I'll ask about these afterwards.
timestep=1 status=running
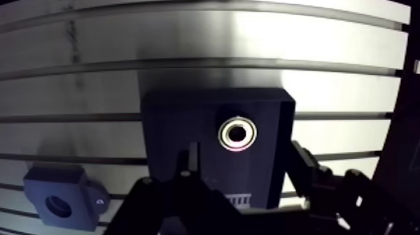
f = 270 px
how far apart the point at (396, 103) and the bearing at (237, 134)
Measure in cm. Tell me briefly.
About 19.3 cm apart.
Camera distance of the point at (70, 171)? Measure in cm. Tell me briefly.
26.2 cm from the camera.
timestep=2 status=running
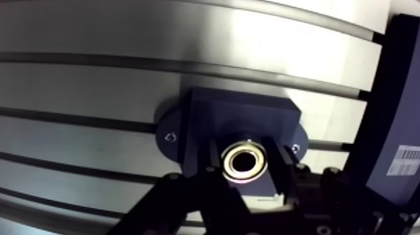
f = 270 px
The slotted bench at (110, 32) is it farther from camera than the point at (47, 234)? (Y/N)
N
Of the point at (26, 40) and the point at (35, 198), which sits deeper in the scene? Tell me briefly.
The point at (35, 198) is the more distant one.
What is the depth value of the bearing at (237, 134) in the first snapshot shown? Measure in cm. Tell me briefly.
It's roughly 24.3 cm from the lens.
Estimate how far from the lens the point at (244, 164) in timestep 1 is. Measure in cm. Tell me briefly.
Depth: 26.4 cm.
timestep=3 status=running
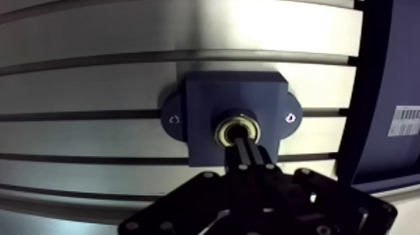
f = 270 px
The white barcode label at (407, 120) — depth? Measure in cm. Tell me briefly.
It's about 23.1 cm away.
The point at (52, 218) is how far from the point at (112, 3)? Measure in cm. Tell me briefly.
Just about 25.5 cm.
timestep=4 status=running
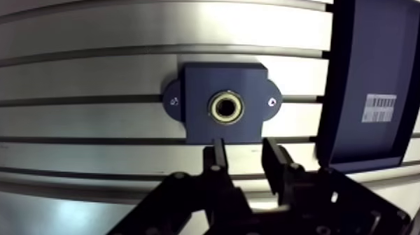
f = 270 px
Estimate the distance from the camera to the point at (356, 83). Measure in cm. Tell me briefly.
Roughly 26.5 cm from the viewpoint.
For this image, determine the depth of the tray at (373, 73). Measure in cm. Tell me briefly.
Approximately 26.2 cm.
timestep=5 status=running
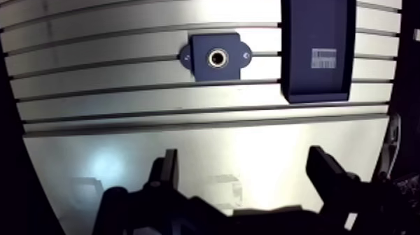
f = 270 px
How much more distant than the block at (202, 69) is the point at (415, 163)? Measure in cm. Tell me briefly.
138.3 cm more distance.
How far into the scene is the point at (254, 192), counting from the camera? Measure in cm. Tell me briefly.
56.0 cm or so.
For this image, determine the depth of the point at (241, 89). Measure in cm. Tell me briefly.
Maybe 46.9 cm.
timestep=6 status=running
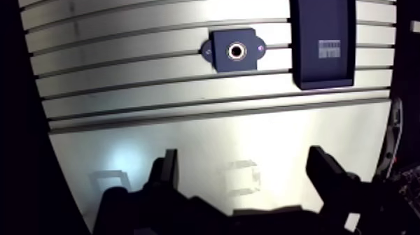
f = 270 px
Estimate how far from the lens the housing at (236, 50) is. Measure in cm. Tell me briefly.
Around 46.8 cm.
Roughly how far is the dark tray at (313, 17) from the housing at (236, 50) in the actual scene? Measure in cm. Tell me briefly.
~16.8 cm
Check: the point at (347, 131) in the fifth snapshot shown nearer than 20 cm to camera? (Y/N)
N
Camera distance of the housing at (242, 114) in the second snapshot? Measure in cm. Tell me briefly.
I'd say 17.3 cm.
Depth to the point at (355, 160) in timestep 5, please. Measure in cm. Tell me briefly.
About 53.8 cm.
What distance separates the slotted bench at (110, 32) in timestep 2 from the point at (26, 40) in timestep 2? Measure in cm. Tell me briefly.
That's roughly 7.2 cm.
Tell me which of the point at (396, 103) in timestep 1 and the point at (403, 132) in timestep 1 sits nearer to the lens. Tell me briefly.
The point at (396, 103) in timestep 1, I think.
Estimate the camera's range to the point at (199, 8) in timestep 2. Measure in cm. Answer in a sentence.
The camera is 16.7 cm from the point at (199, 8) in timestep 2.
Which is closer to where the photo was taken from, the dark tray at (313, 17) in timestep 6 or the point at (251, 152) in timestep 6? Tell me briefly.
The dark tray at (313, 17) in timestep 6 is closer.
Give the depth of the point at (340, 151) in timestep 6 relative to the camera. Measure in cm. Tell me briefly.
Maybe 58.9 cm.
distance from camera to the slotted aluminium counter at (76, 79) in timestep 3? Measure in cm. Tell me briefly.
I'd say 20.6 cm.
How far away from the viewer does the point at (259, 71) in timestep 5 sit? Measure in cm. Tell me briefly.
Estimated at 45.7 cm.
